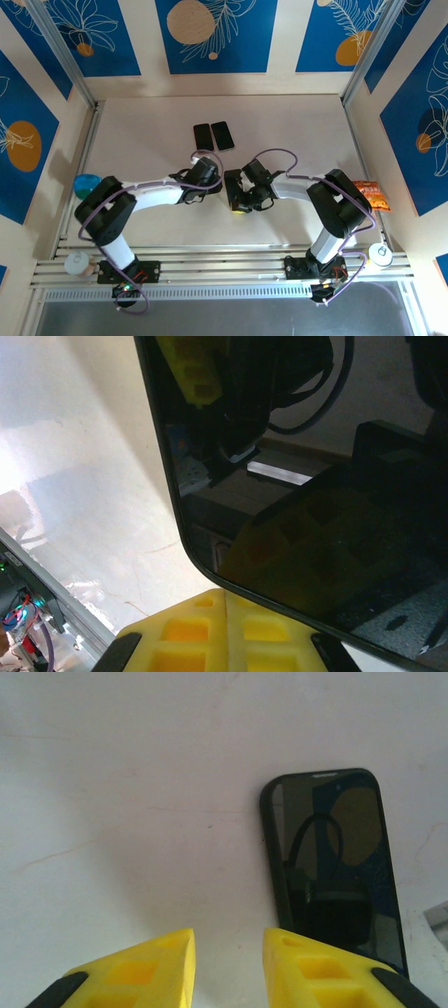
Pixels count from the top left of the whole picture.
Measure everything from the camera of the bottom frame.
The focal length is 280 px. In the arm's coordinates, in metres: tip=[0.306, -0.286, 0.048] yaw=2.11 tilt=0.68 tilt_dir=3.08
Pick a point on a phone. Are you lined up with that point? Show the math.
Phone: at (336, 861)
Going straight down, the gripper lands at: (198, 924)
Gap right in the picture ≈ 0.075 m
Gap up in the picture ≈ 0.028 m
Picture right, in the arm's axes = (cos(yaw), sin(yaw)) = (cos(2.11), sin(2.11)) = (-0.513, 0.858)
Picture up, in the arm's axes = (-sin(yaw), cos(yaw)) = (-0.858, -0.513)
Move = gap right × picture right + gap up × picture up = 0.075 × (-0.513, 0.858) + 0.028 × (-0.858, -0.513) = (-0.062, 0.050) m
New position = tip + move = (0.306, -0.286) + (-0.062, 0.050) = (0.244, -0.236) m
Distance to move = √((-0.062)² + 0.050²) = 0.080 m
Lined up (within 0.02 m)? 0.080 ≥ 0.02, so no
